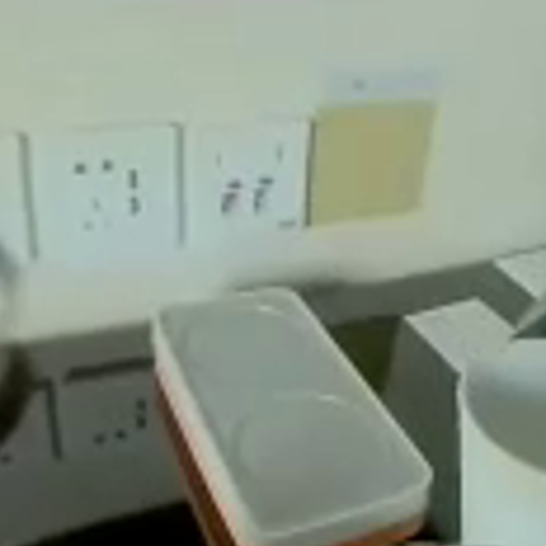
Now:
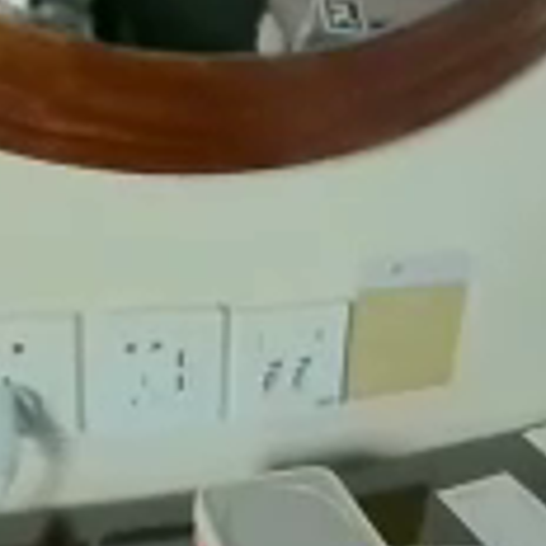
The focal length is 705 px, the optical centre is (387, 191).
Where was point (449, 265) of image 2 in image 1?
[416, 83]
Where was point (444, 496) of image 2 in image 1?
[414, 321]
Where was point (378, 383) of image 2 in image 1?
[344, 207]
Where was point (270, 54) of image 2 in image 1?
out of view
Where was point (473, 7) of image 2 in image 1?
out of view
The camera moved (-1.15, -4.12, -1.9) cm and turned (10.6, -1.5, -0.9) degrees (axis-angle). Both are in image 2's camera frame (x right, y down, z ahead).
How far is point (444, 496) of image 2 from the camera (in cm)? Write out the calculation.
Same point in image 1: (414, 321)
Lens distortion: too large to triangulate
Depth ≈ 52.0 cm
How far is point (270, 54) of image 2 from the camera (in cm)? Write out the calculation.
Same point in image 1: out of view, so can't triangulate
Depth ≈ 42.6 cm
